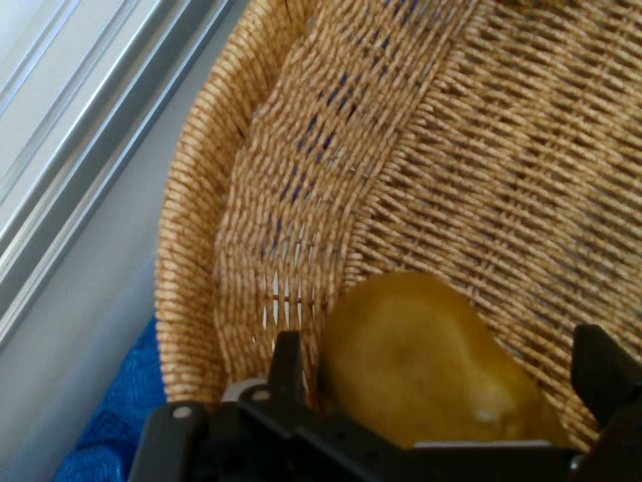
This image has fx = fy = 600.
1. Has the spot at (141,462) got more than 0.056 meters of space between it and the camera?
Yes
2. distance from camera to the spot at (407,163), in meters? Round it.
0.23 meters
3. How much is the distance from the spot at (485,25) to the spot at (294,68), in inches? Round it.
3 inches
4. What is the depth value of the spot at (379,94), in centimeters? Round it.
23 centimeters
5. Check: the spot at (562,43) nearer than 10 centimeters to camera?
No
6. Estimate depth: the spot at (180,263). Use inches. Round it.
7 inches
